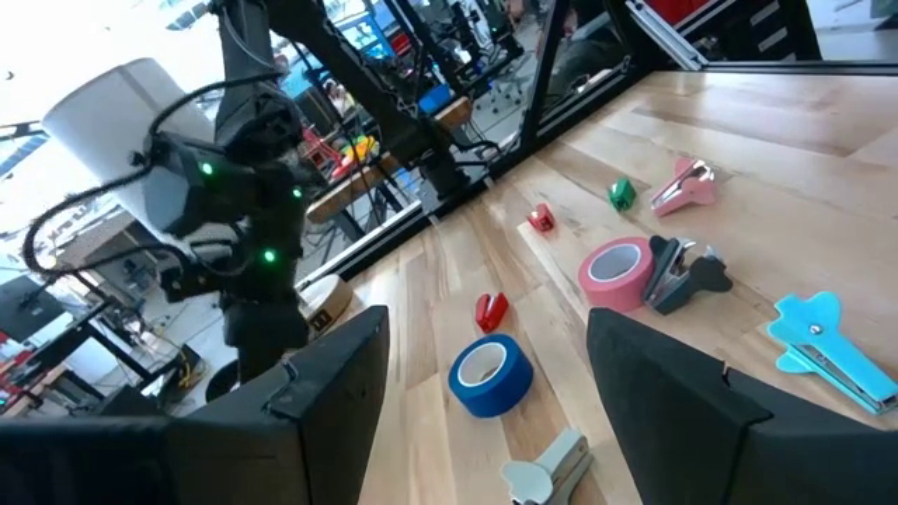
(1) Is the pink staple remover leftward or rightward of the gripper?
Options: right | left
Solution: right
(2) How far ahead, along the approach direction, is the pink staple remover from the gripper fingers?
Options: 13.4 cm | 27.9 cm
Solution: 27.9 cm
